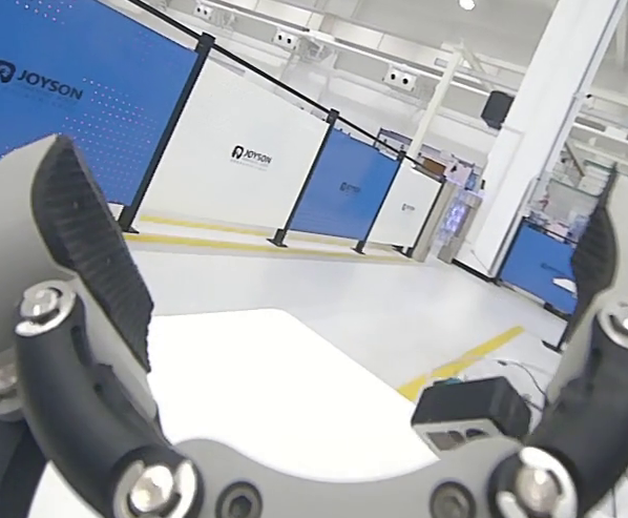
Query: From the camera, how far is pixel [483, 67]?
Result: 19.1 feet
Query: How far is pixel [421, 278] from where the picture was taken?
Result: 16.1 feet
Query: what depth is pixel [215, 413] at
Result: 2.0 feet
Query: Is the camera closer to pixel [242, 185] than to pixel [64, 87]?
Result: no
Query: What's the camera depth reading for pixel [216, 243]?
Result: 10.6 feet
